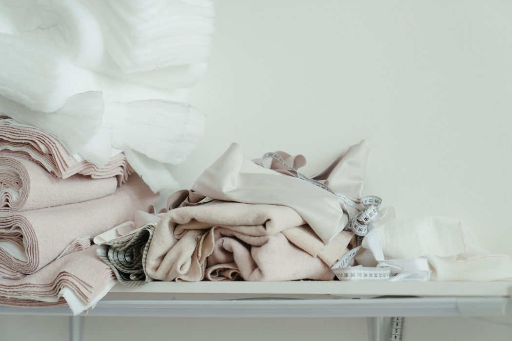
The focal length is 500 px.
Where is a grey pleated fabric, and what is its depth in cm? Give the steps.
Location: (129, 255)
Edge pixels: (120, 281), (146, 224)
Size in pixels = √((146 − 120)² + (281 − 224)²) = 63 px
Actual size ≈ 11.1 cm
Distance = focal length × actual size ÷ size in pixels = 500 × 11.1 ÷ 63 = 88.1 cm
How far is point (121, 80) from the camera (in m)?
1.10
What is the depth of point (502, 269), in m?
0.86
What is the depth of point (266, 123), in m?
1.25
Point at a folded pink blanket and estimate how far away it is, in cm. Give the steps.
Location: (245, 240)
Edge pixels: (151, 241), (346, 249)
Size in pixels = √((346 − 151)² + (249 − 241)²) = 195 px
Actual size ≈ 32.8 cm
Distance = focal length × actual size ÷ size in pixels = 500 × 32.8 ÷ 195 = 84.1 cm
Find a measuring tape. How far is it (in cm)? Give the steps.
Location: (351, 226)
Edge pixels: (273, 152), (383, 280)
Size in pixels = √((383 − 273)² + (280 − 152)²) = 169 px
Actual size ≈ 32.0 cm
Distance = focal length × actual size ÷ size in pixels = 500 × 32.0 ÷ 169 = 94.7 cm
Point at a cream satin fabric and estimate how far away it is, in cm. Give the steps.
Location: (288, 187)
Edge pixels: (197, 179), (360, 193)
Size in pixels = √((360 − 197)² + (193 − 179)²) = 164 px
Actual size ≈ 29.8 cm
Distance = focal length × actual size ÷ size in pixels = 500 × 29.8 ÷ 164 = 90.9 cm
